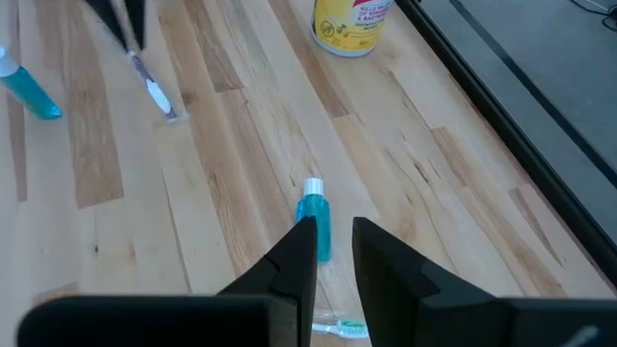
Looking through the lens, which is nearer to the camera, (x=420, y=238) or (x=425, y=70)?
(x=420, y=238)

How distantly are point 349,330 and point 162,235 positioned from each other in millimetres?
211

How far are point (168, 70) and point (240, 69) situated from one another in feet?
0.321

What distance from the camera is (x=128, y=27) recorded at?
286 millimetres

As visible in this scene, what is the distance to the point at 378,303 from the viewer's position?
0.263ft

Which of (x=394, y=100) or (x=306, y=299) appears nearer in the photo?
(x=306, y=299)

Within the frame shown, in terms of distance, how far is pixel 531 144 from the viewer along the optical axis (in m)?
0.449

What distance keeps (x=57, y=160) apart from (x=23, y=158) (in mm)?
34

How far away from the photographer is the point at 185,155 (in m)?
0.386

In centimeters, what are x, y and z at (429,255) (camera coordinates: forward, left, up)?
(37.0, -13.6, -9.3)

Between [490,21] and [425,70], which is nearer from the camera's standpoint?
[425,70]

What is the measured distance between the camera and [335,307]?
0.329 metres

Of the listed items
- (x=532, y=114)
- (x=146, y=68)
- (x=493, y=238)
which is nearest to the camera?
(x=493, y=238)

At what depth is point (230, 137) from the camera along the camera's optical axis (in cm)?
40.6

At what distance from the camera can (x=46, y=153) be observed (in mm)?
361

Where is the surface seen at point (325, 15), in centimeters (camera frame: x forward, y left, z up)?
(45.9, -2.4, 22.1)

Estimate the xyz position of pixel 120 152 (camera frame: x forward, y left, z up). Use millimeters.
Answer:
(375, 217, 24)

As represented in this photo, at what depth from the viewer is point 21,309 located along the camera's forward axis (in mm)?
288

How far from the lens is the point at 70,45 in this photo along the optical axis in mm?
440

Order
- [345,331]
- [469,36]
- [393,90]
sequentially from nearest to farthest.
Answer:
[345,331] → [393,90] → [469,36]

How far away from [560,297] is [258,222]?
0.349m

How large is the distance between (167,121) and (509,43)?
8.253ft

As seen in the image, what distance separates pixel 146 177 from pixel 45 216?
102mm
